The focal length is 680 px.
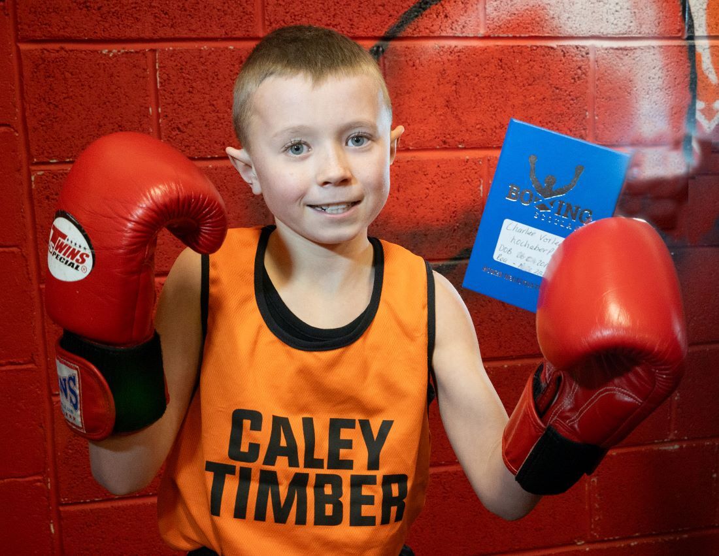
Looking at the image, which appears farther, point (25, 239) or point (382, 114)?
point (25, 239)

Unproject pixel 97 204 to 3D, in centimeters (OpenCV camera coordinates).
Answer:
(-33, -9, 86)

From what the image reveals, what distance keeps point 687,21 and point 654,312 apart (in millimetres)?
1168

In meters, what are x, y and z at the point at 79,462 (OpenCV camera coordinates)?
(-0.63, 0.41, 1.53)

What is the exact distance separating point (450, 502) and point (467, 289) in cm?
54

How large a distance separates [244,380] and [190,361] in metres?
0.10

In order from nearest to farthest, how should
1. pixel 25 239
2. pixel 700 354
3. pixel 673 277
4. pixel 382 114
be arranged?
1. pixel 673 277
2. pixel 382 114
3. pixel 25 239
4. pixel 700 354

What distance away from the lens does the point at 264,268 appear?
110cm

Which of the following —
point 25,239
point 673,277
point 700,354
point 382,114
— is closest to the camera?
point 673,277

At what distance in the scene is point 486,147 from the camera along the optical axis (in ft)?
5.13

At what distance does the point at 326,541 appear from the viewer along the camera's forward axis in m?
1.03

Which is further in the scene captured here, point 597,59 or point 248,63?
point 597,59

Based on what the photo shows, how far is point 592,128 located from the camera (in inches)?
63.0

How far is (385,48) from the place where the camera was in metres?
1.49

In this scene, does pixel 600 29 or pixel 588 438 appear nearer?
pixel 588 438

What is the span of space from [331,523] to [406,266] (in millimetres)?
422

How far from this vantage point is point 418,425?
1062 mm

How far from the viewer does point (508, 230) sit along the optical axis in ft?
5.18

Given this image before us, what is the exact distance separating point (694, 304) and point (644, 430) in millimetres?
349

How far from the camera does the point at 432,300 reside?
110 cm

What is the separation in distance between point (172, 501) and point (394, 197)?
2.61 feet

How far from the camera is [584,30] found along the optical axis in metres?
1.57

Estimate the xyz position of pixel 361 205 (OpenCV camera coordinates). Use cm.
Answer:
(0, -11, 99)
